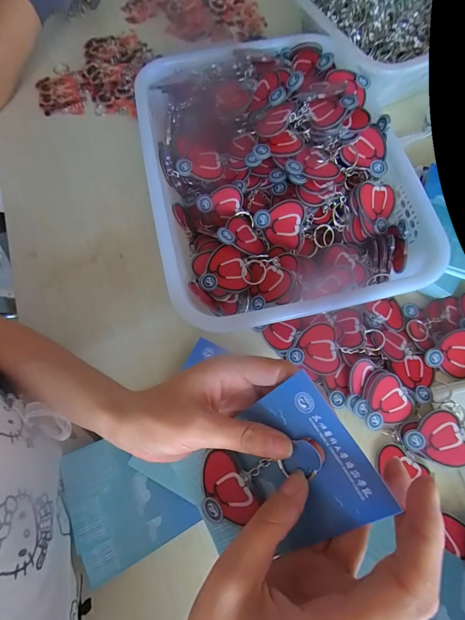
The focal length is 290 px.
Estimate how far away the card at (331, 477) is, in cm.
17.3
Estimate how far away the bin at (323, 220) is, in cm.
34.2
